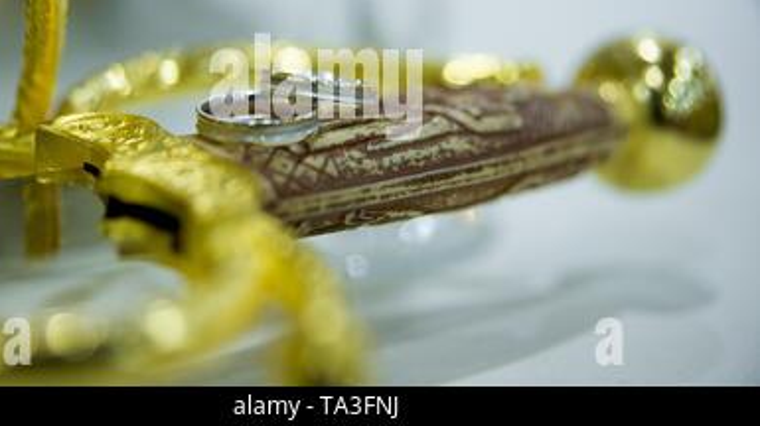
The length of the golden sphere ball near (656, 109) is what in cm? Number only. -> 2.7
